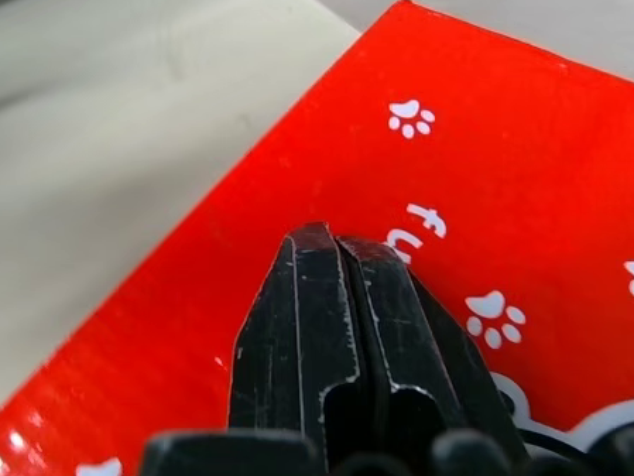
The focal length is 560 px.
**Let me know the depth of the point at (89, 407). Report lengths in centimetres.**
10.2 centimetres

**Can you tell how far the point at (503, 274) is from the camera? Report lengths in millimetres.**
110 millimetres

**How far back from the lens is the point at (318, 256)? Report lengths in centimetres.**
8.1 centimetres

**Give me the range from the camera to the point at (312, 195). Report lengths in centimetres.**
12.1 centimetres

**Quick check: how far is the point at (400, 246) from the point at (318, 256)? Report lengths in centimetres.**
3.6 centimetres

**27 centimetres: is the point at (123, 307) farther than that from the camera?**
no

